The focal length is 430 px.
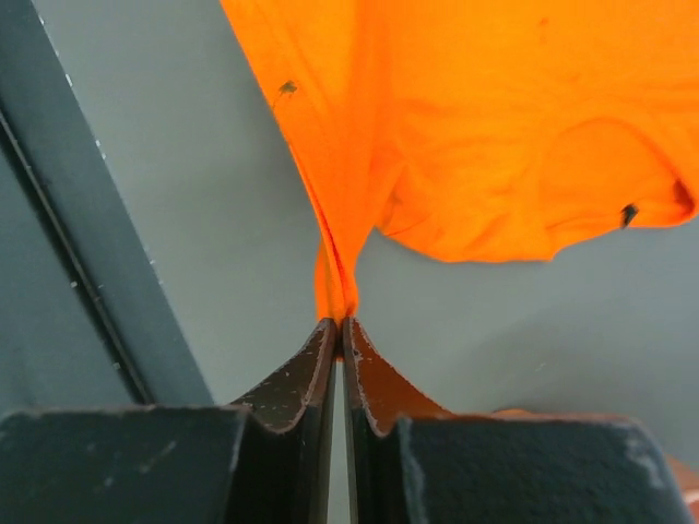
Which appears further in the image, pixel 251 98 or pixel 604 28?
pixel 604 28

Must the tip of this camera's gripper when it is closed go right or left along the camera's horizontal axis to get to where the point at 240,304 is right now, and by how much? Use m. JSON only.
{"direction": "left", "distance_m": 0.063}

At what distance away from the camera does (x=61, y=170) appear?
225mm

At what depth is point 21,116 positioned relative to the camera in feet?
0.707

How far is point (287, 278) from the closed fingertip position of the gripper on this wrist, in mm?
127

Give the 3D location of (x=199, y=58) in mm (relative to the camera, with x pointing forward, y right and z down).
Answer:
(230, -82, -113)

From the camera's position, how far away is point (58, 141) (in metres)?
0.221

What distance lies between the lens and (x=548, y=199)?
1.008ft

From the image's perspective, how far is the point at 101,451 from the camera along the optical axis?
3.1 centimetres

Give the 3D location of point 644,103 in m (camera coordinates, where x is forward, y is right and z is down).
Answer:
(0.314, 0.220, -0.121)

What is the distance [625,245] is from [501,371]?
0.488 ft

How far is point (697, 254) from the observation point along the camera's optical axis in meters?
0.381

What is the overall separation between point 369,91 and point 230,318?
0.157 meters

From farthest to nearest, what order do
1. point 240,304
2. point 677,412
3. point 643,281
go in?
point 677,412
point 643,281
point 240,304

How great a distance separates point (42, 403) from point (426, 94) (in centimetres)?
28.6

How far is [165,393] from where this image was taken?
0.873 feet

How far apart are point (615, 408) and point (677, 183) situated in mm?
204

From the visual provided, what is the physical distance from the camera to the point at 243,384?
27.6cm

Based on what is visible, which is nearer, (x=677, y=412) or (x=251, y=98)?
(x=251, y=98)

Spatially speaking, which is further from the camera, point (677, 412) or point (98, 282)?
point (677, 412)

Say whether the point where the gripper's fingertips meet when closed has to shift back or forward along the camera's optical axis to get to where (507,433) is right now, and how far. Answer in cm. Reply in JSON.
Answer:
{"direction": "back", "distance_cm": 11.6}

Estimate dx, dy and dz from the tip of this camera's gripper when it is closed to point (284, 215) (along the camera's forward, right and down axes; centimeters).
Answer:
(11.3, -3.6, -5.1)

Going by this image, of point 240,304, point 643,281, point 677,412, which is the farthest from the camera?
point 677,412

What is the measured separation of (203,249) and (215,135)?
2.58 inches

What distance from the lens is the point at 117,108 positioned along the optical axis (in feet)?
0.734

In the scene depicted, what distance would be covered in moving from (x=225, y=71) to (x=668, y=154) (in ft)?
1.074

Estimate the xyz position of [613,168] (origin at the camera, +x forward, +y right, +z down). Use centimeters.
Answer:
(32.0, 19.9, -7.3)
